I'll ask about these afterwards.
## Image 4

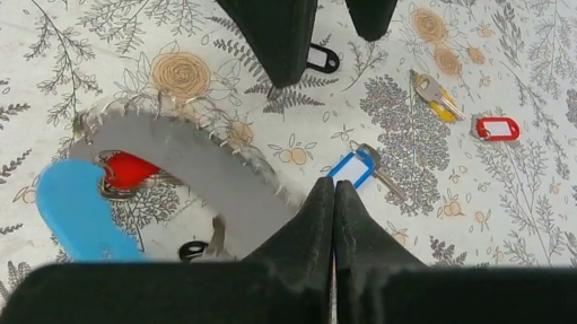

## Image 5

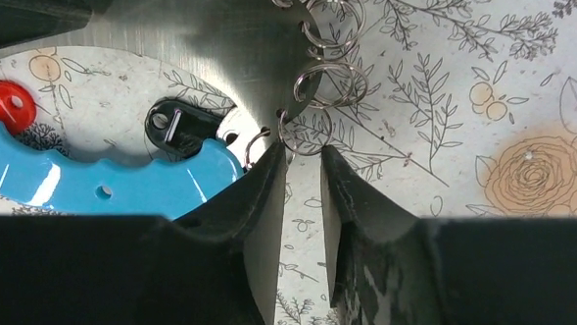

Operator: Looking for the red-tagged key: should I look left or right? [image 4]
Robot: left
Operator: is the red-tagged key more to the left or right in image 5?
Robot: left
